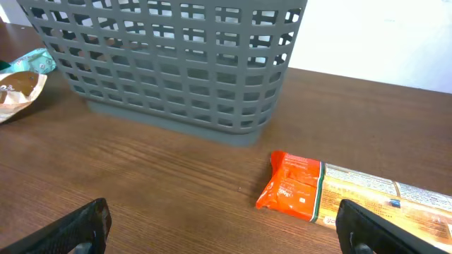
- the orange pasta packet at pixel 308,187 left-right offset: right 0.094 meters
- distance camera to the orange pasta packet at pixel 308,187: 0.256 meters
